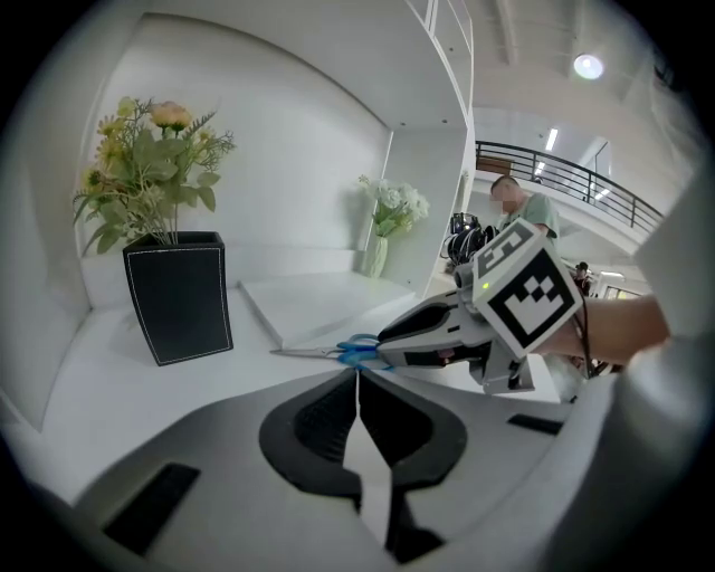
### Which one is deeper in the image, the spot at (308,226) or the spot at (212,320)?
spot at (308,226)

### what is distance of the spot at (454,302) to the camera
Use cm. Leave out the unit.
17.1

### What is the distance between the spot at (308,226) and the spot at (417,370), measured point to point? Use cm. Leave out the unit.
37.7

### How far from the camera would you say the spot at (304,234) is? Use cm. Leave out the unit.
39.0

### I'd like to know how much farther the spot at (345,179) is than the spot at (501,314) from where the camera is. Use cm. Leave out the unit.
32.3

